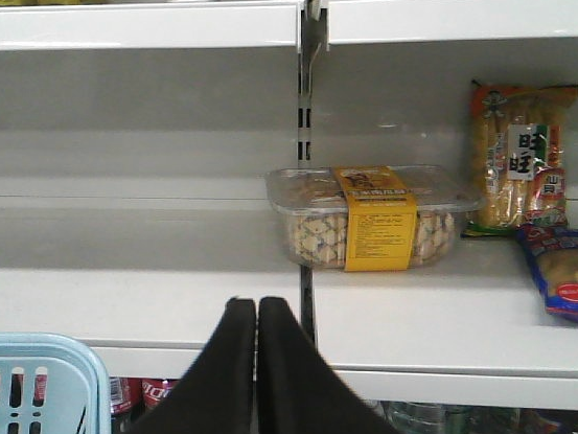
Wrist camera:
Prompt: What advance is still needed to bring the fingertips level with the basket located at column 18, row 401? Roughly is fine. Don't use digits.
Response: twenty-one centimetres

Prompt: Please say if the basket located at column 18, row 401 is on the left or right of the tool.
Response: left

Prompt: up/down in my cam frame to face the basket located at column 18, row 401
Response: down

